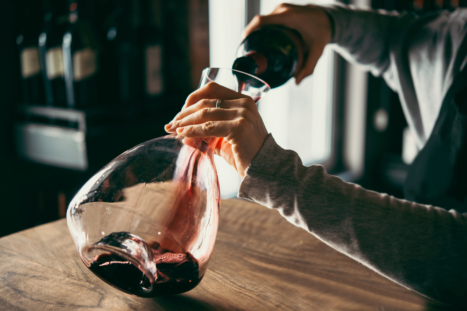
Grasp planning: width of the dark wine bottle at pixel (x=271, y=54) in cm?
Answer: 7.8 centimetres
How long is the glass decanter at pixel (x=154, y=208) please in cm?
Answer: 22.6 centimetres
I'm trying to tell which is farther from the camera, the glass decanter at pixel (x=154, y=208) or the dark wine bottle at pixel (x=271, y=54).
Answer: the dark wine bottle
